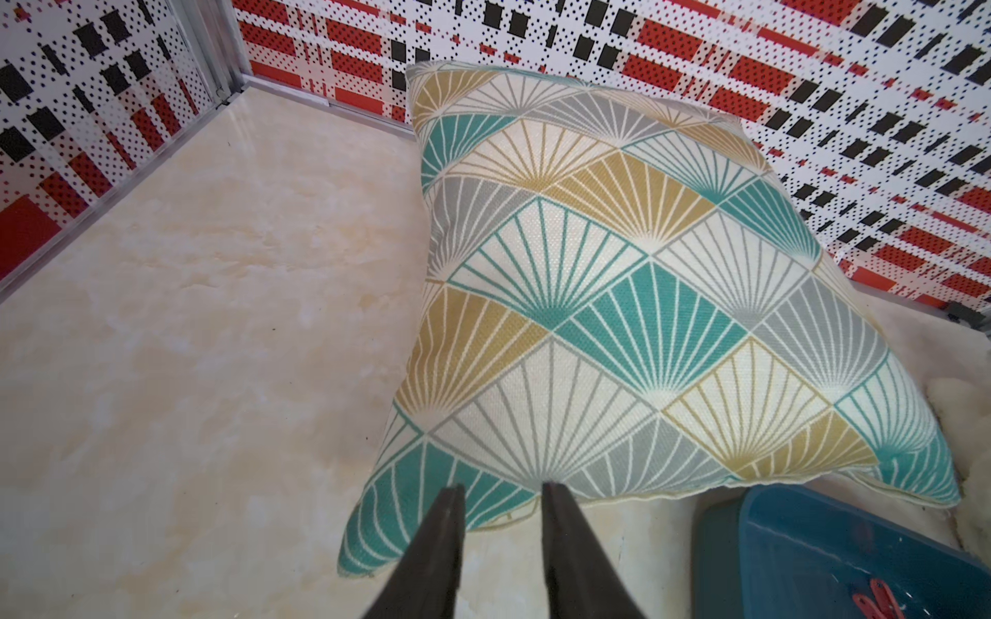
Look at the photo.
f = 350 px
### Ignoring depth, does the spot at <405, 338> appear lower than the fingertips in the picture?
No.

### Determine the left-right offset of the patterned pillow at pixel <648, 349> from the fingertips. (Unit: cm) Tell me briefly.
It comes to 8.1 cm right.

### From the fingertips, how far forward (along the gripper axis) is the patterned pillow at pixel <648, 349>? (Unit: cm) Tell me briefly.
Approximately 9.7 cm.

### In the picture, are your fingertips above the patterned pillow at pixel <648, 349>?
No.

